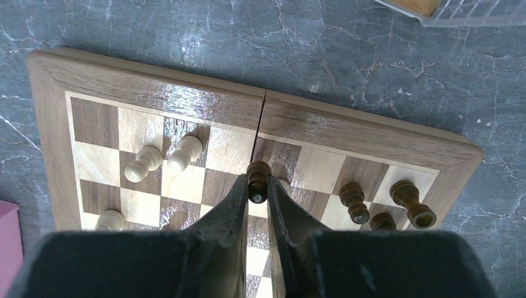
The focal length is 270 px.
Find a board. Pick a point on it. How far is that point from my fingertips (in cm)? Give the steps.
Where the fingertips would meet: pixel (258, 181), depth: about 14.9 cm
Board: pixel (115, 105), depth: about 16.5 cm
Forward = object depth - fingertip depth = 16.5 - 14.9 = 1.6 cm
Right of the fingertips: about -8.9 cm
Down from the fingertips: about -4.5 cm
Straight-line distance = sqrt(forward^2 + right^2 + down^2) = sqrt(1.6^2 + (-8.9)^2 + (-4.5)^2) = 10.1 cm
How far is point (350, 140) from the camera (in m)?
0.167
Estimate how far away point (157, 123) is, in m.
0.169
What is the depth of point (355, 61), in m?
0.171
